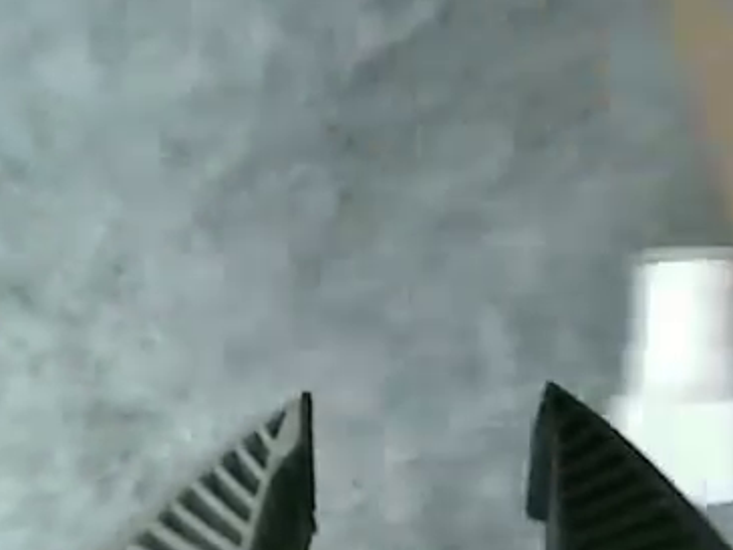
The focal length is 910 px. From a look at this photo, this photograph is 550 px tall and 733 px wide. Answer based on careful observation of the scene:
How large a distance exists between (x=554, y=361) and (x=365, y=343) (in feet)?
0.114

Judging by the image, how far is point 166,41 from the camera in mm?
167

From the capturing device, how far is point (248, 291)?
0.167 m

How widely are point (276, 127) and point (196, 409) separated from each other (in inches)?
2.10

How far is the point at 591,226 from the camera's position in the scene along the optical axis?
0.163 meters

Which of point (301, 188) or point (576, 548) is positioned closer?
point (576, 548)

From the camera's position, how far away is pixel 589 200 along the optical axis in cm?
16.3

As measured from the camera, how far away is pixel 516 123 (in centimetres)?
16.3

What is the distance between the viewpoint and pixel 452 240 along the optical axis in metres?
0.164

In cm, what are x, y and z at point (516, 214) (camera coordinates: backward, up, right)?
(-16.4, 1.1, 2.7)

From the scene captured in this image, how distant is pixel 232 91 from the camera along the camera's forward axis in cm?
16.6

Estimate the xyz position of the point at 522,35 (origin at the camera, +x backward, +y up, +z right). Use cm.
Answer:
(-16.3, 4.3, 2.8)

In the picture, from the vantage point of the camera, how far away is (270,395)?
16.7 centimetres

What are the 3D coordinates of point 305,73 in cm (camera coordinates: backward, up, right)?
(-16.6, 3.6, -1.1)

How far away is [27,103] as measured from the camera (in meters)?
0.169

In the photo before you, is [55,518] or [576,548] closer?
[576,548]

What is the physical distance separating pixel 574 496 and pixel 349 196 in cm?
7.7

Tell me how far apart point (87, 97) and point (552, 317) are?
3.65 inches

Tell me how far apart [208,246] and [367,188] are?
0.031m

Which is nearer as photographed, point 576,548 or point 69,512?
point 576,548
